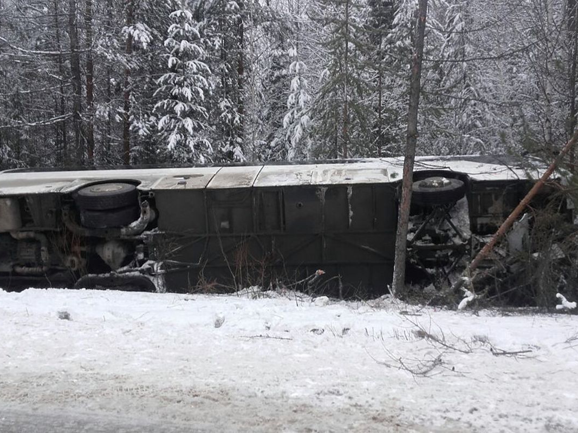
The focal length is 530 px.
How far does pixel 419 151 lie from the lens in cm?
2513

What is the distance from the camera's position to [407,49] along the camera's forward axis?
17478 millimetres

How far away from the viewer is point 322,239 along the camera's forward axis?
1010cm

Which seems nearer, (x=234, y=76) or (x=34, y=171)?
(x=34, y=171)

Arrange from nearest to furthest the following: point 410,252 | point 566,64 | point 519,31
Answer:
point 410,252 < point 566,64 < point 519,31

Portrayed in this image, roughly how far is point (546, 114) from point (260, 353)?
11.2 metres

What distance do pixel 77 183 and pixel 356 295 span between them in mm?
6048

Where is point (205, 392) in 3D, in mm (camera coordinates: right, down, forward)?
(-615, 1287, 3865)

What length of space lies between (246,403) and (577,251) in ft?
21.9

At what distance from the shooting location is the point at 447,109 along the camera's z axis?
10204mm

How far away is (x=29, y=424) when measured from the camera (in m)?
3.44

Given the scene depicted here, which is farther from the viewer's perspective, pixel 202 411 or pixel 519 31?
pixel 519 31

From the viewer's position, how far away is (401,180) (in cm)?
986

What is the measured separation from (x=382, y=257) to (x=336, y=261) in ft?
2.84

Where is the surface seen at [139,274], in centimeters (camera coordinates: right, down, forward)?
(-291, 112, 1023)

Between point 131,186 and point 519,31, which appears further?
point 519,31

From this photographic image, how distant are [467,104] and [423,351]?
22.3 m

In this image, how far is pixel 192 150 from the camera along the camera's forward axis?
62.2 ft

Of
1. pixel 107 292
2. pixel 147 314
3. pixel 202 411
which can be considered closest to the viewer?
pixel 202 411

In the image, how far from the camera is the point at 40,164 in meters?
21.8

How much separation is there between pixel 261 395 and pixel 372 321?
2.17m

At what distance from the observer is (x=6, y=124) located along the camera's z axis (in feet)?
63.4

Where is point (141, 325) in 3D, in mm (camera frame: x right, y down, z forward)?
(-1532, 1135, 5471)
